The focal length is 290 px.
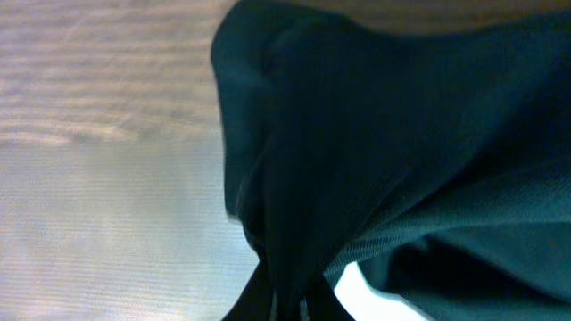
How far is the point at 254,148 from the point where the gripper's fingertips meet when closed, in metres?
0.131

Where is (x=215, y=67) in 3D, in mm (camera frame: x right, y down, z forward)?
(-52, -68, 210)

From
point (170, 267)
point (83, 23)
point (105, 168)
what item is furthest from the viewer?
point (170, 267)

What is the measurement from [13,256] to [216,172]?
0.240 meters

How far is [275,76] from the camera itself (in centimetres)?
20.2

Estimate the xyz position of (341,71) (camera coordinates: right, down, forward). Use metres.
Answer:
(0.036, -0.059, 0.192)

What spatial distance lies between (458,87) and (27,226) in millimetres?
384

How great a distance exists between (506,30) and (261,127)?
167 millimetres

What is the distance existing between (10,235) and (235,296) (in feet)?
0.751

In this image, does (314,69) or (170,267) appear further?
(170,267)

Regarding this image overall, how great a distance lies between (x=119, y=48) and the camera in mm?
214

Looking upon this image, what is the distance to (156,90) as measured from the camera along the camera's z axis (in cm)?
22.1

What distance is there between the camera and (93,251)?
27.7cm

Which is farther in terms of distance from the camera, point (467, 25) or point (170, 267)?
point (170, 267)

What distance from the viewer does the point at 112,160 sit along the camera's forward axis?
244 mm

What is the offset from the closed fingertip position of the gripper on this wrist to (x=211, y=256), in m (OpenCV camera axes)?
(-0.068, 0.053, 0.168)

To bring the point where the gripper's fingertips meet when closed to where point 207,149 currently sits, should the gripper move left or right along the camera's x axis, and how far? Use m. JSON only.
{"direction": "left", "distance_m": 0.063}

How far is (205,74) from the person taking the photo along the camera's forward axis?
0.213m

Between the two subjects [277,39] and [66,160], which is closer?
[277,39]

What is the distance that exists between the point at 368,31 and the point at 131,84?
0.178m

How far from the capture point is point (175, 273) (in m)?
0.274

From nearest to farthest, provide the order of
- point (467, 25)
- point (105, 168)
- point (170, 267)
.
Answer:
point (467, 25) < point (105, 168) < point (170, 267)

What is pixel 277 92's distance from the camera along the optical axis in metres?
0.202

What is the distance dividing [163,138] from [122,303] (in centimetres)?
18.8

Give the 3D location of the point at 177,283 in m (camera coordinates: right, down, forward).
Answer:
(-0.106, 0.119, 0.277)

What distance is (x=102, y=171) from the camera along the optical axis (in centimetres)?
24.8

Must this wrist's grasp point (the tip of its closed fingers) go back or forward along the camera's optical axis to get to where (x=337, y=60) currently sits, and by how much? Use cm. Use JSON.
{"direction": "forward", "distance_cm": 9.6}
